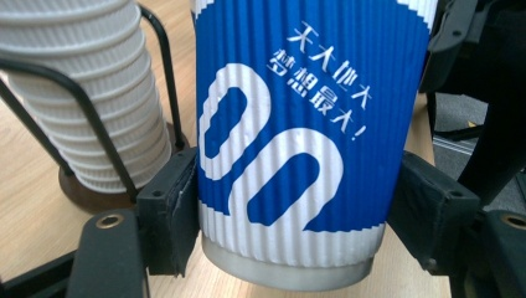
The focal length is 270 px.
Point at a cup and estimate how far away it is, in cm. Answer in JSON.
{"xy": [309, 65], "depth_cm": 5.6}
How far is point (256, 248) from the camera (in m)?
0.067
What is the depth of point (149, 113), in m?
0.188
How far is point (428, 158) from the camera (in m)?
0.290
